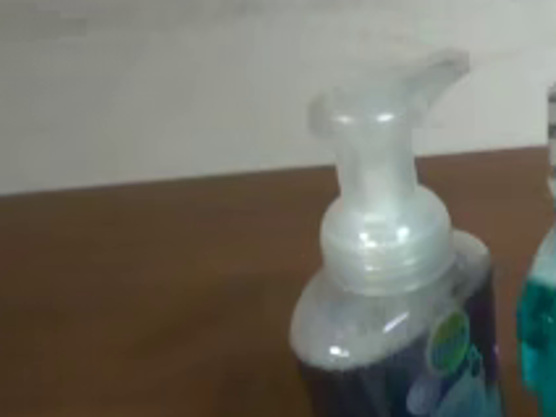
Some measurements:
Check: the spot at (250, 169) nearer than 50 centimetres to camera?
no
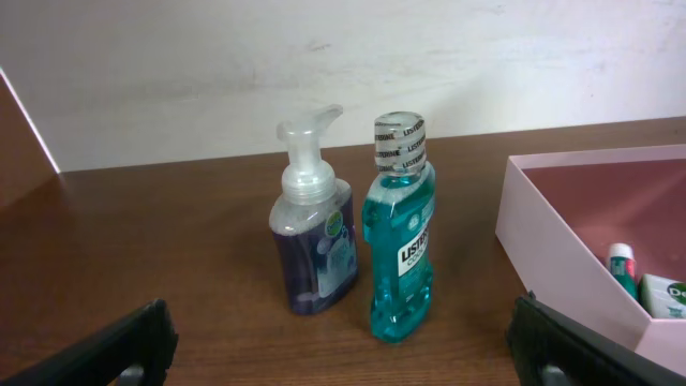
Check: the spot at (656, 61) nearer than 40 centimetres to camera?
no
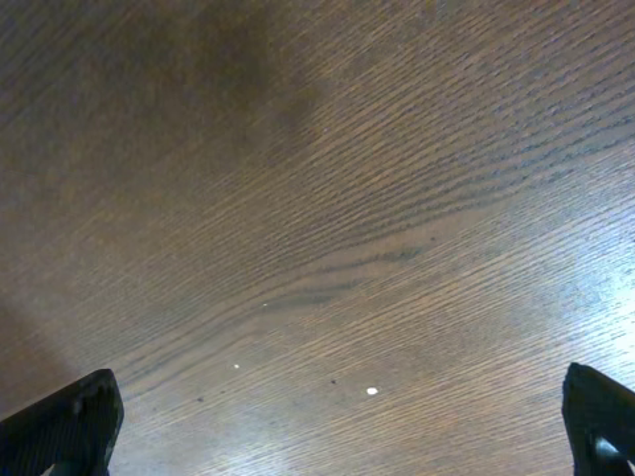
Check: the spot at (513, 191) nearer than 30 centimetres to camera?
yes
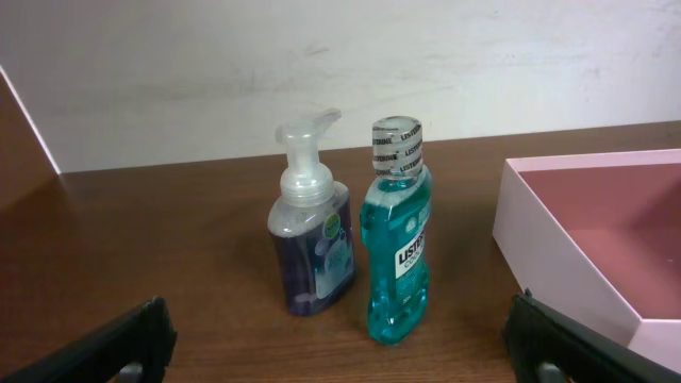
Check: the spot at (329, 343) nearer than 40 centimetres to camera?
yes
